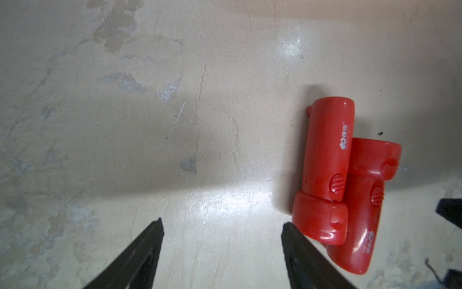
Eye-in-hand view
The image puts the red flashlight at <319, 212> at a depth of 0.139 m.
